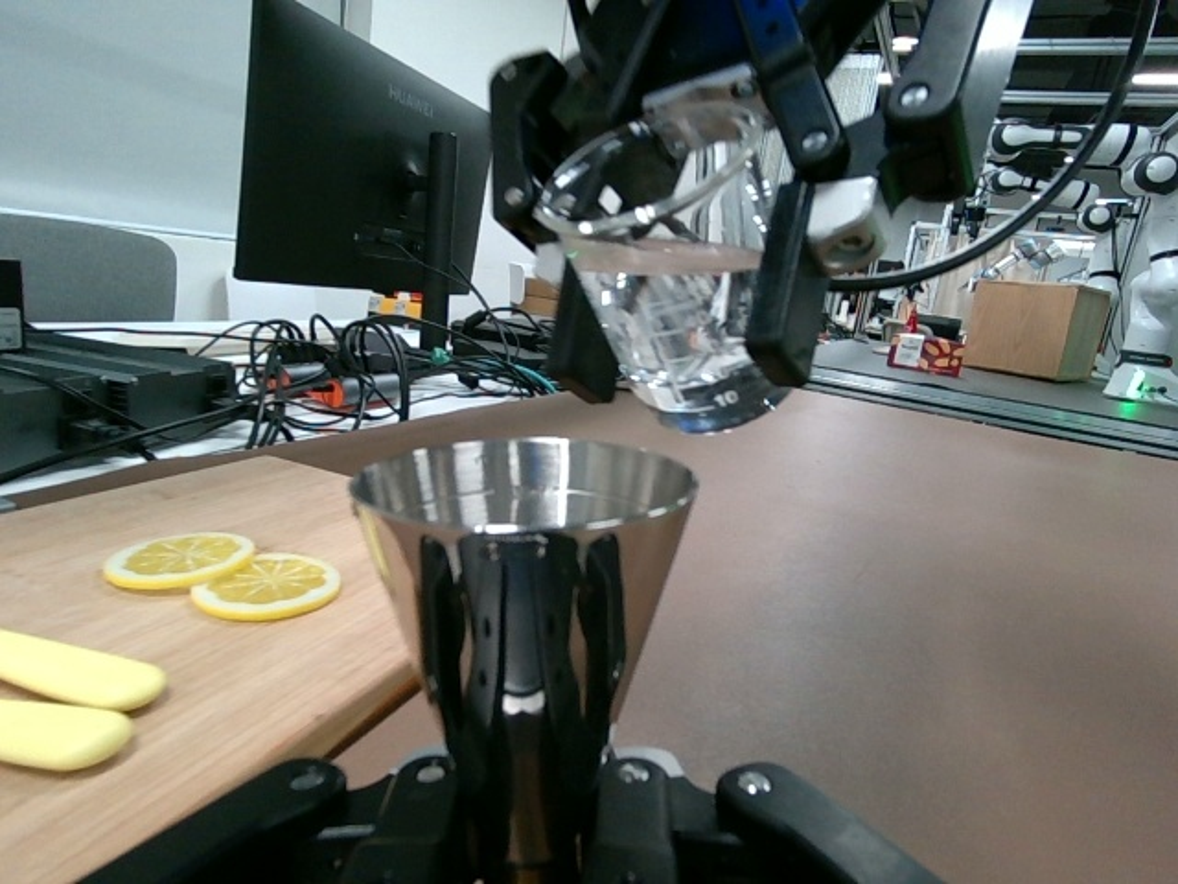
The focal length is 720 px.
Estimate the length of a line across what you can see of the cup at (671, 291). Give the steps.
Physical size ≈ 9.2 cm
Edge pixels: (640, 119), (697, 431)
Size in pixels = √((697 − 640)² + (431 − 119)²) = 317 px
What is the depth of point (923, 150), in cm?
17.7
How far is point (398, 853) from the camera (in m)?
0.091
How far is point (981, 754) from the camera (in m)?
0.284
